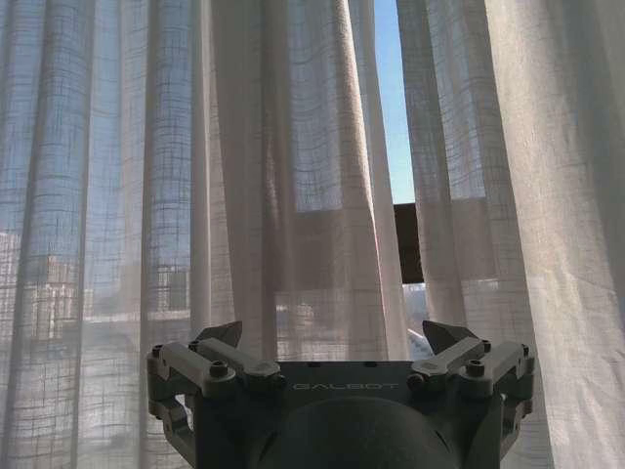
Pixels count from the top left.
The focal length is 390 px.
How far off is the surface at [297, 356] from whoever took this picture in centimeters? 54.0cm
